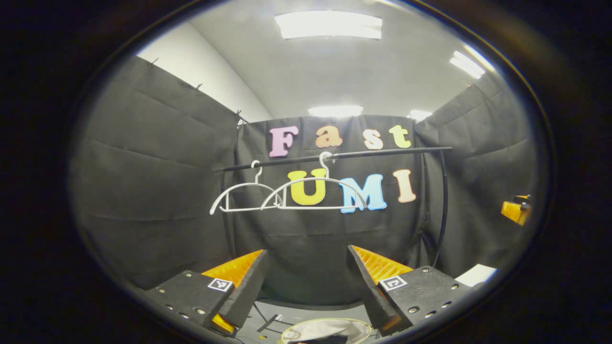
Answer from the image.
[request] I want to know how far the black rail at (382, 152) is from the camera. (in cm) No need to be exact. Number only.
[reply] 47
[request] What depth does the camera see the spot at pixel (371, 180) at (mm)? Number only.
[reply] 1117
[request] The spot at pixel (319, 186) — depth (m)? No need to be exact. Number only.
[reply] 1.20
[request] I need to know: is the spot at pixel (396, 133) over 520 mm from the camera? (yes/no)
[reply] yes
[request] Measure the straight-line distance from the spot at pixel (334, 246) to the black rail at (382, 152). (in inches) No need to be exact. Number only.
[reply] 34
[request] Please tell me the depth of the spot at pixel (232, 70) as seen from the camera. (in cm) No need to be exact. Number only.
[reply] 209
